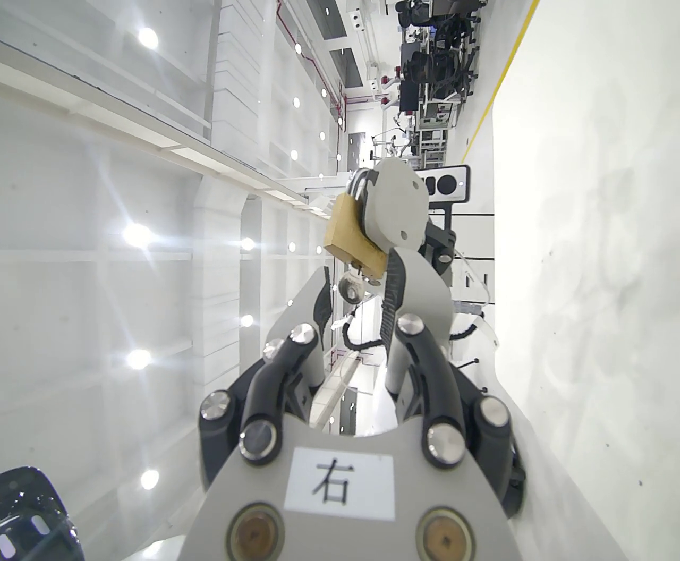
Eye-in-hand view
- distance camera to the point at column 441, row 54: 354.3 centimeters.
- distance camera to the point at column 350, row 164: 640.4 centimeters.
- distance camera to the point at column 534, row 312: 36.9 centimeters.
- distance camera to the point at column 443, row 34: 342.1 centimeters.
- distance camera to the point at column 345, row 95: 624.1 centimeters.
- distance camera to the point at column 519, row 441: 186.1 centimeters.
